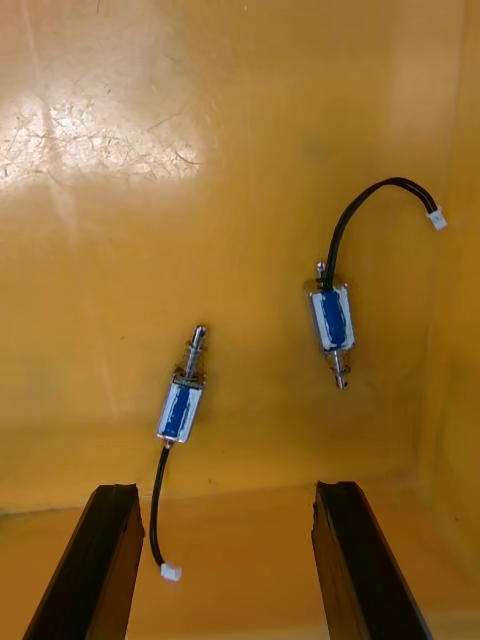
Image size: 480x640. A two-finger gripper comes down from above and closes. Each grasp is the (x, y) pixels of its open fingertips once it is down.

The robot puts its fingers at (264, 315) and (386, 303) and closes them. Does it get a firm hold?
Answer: Yes

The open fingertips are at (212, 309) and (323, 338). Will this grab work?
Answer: No

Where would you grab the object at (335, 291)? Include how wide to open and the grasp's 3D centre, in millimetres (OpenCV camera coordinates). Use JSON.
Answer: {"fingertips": [[278, 295], [373, 295]], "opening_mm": 41, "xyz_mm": [41, -6, 167]}

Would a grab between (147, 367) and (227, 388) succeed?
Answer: Yes

